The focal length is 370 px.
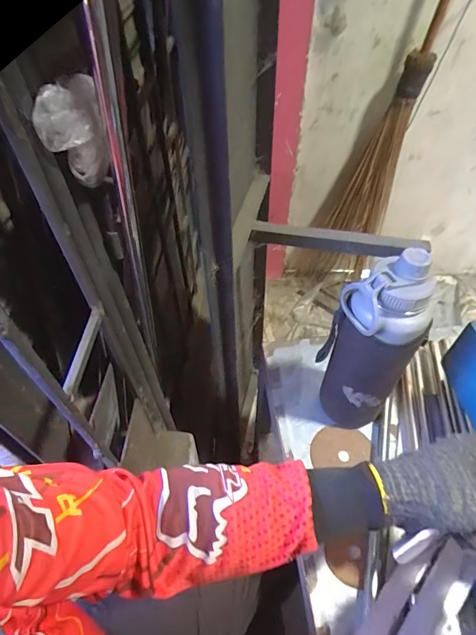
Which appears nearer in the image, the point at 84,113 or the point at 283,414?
the point at 84,113

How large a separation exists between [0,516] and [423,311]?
15.92 inches

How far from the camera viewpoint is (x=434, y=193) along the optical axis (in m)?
1.220

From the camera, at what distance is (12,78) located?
0.282m

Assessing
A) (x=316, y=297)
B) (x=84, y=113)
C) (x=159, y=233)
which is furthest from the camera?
(x=316, y=297)

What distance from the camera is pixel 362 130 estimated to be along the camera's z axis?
108.2cm

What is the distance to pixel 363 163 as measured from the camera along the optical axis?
110.4cm

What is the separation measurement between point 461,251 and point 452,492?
53.93 inches

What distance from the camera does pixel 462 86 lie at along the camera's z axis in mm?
997

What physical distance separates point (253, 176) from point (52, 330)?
439 millimetres

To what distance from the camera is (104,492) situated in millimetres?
307

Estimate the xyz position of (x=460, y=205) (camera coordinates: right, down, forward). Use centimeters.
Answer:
(75.7, -38.0, 127.3)

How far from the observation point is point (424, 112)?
40.95 inches

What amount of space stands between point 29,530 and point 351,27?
1155 millimetres

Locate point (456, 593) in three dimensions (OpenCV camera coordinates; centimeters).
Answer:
(24.6, 31.1, 42.3)

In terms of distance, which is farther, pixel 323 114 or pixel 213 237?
pixel 323 114

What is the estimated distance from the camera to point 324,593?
1.470 ft

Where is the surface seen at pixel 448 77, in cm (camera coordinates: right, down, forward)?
(54.9, -62.6, 97.8)

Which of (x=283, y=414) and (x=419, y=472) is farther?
(x=283, y=414)

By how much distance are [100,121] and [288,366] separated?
0.457 m

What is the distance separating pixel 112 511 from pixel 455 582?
0.401m

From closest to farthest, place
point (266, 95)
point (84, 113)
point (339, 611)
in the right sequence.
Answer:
1. point (84, 113)
2. point (339, 611)
3. point (266, 95)

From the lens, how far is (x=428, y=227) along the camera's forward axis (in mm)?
1327
